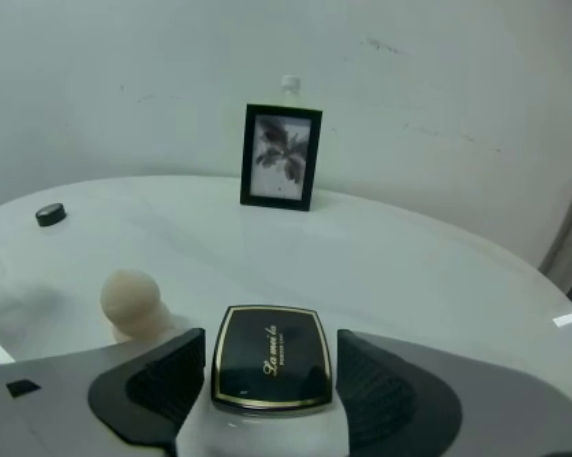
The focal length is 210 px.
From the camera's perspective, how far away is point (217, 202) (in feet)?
1.093

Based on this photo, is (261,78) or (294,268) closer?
(294,268)

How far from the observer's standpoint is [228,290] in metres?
0.175

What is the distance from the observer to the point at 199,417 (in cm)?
8.7

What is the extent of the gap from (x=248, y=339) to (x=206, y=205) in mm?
254

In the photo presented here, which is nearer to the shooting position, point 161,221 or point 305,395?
point 305,395

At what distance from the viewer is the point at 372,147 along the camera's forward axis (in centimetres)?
42.6

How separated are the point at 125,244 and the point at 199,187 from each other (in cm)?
21.2

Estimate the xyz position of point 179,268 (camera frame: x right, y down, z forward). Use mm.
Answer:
(-106, 40, 189)

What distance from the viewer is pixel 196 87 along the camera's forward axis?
37.5cm

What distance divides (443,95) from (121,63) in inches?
29.64

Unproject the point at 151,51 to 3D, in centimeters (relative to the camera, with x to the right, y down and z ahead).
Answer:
(-29.5, -40.4, 33.0)

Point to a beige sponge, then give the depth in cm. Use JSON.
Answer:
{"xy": [130, 299], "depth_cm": 8.9}

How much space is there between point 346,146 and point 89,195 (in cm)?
54.0

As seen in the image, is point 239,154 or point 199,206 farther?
point 239,154

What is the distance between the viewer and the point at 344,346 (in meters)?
0.081

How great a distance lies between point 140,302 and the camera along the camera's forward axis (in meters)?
0.093

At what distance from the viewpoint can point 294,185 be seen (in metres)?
0.326
